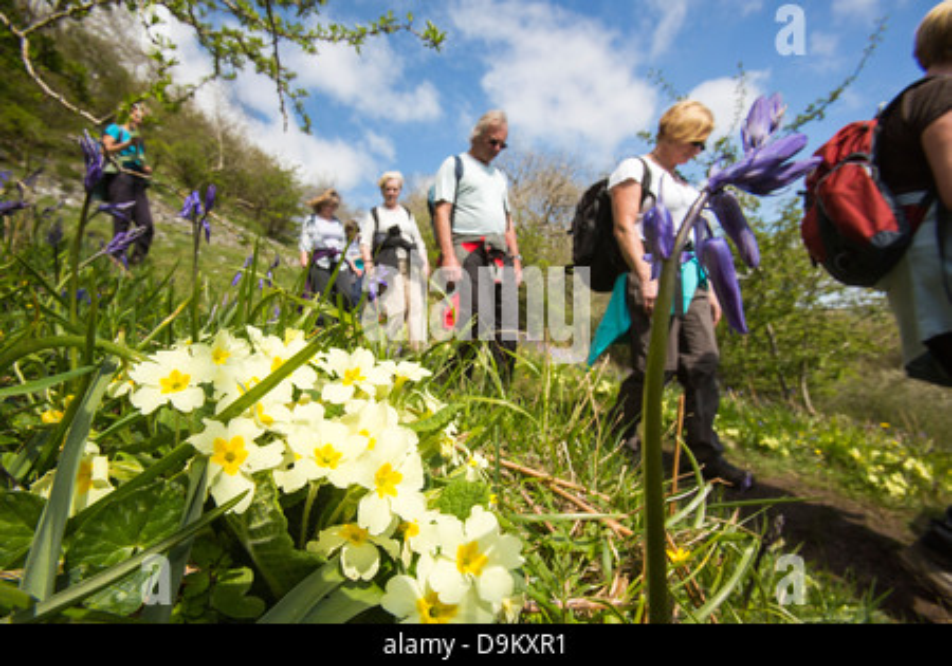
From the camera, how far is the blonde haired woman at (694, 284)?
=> Looks like 6.7 ft.
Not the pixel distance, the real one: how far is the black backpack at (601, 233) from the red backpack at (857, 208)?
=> I'd say 3.1 ft.
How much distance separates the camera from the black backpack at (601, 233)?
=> About 7.4 ft.
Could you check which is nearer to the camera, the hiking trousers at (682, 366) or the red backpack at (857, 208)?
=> It's the red backpack.
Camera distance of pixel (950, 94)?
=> Roughly 4.6 ft.
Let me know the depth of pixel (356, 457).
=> Roughly 2.3 ft from the viewpoint.
